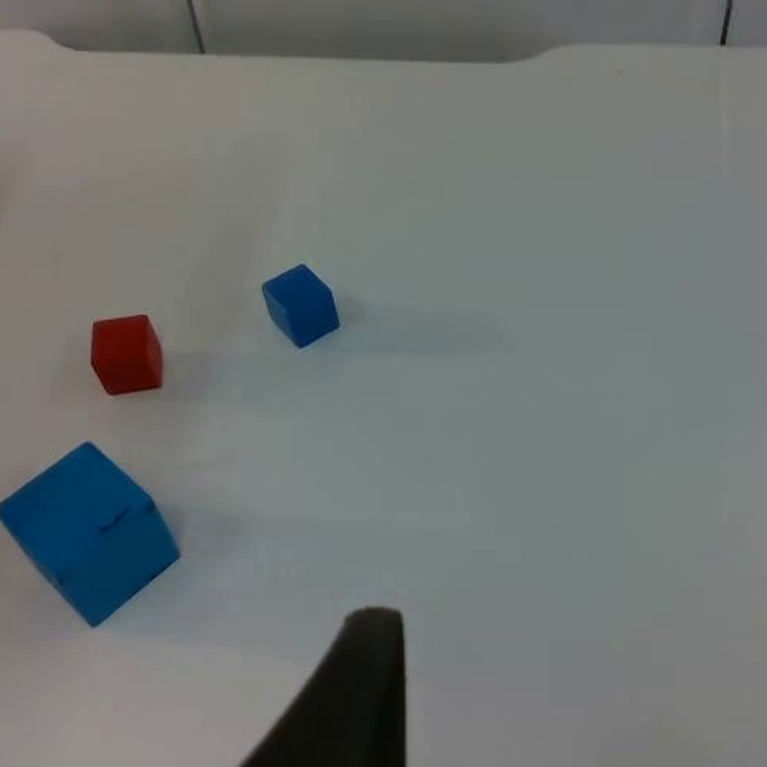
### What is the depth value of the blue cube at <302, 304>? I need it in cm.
Approx. 53cm.

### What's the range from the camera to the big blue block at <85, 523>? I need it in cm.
Approx. 41cm.

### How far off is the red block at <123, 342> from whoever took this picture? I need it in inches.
Approx. 20in.

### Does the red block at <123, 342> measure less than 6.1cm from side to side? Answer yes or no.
Yes.

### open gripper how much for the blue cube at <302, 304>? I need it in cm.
Approx. 4cm.

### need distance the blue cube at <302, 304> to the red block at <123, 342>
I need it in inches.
Approx. 4in.

